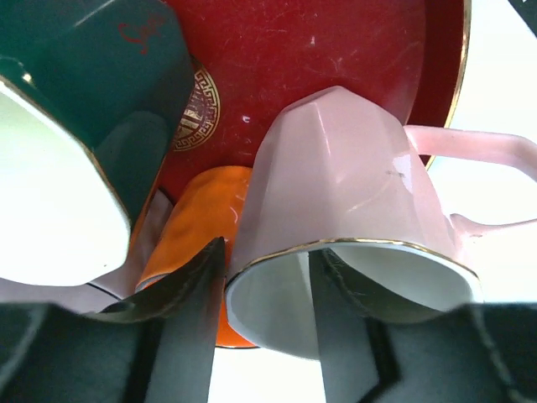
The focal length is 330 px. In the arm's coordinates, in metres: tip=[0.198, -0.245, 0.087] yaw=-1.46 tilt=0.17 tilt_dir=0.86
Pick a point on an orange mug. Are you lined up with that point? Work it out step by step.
Orange mug: pixel (207, 211)
Going straight down, the gripper lands at: (267, 243)
Gap right in the picture: about -0.036 m
Gap up in the picture: about -0.008 m (measured parallel to the ground, though from here the point appears above the landing spot)
Picture right, in the arm's axes = (cos(yaw), sin(yaw)) = (cos(-1.46), sin(-1.46)) = (0.111, -0.994)
Picture up, in the arm's axes = (-sin(yaw), cos(yaw)) = (0.994, 0.111)
Move = gap right * picture right + gap up * picture up = -0.036 * (0.111, -0.994) + (-0.008) * (0.994, 0.111) = (-0.012, 0.035) m
Target = tip + move = (0.198, -0.245) + (-0.012, 0.035) = (0.186, -0.210) m
Length of the move = sqrt((-0.012)^2 + 0.035^2) = 0.037 m
Lined up (within 0.02 m)? 0.037 >= 0.02, so no
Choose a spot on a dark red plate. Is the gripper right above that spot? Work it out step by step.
Dark red plate: pixel (263, 54)
Going straight down, the gripper lands at: (267, 243)
Gap right in the picture: about -0.010 m
Gap up in the picture: about 0.057 m
Picture right, in the arm's axes = (cos(yaw), sin(yaw)) = (cos(-1.46), sin(-1.46)) = (0.111, -0.994)
Picture up, in the arm's axes = (-sin(yaw), cos(yaw)) = (0.994, 0.111)
Move = gap right * picture right + gap up * picture up = -0.010 * (0.111, -0.994) + 0.057 * (0.994, 0.111) = (0.056, 0.016) m
Target = tip + move = (0.198, -0.245) + (0.056, 0.016) = (0.254, -0.229) m
Length of the move = sqrt(0.056^2 + 0.016^2) = 0.058 m
Lined up (within 0.02 m)? 0.058 >= 0.02, so no
